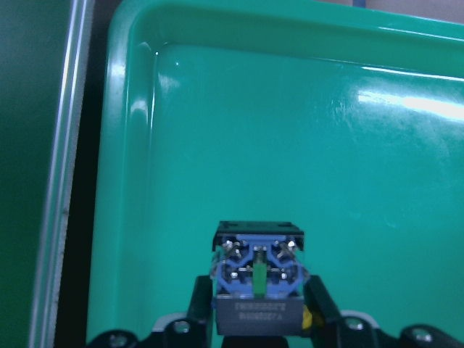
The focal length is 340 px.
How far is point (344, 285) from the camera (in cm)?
22.8
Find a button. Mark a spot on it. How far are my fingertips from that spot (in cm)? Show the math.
Where the fingertips would meet: at (259, 297), depth ≈ 16.0 cm
Button: at (257, 282), depth ≈ 13.2 cm
Ahead = object depth − fingertip depth = 13.2 − 16.0 = -2.8 cm
Right of the fingertips ≈ -0.2 cm
Down from the fingertips ≈ -1.6 cm
Straight-line distance = √(ahead² + right² + down²) = √((-2.8)² + (-0.2)² + (-1.6)²) = 3.2 cm
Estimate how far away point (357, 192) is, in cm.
23.5
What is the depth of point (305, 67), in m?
0.234
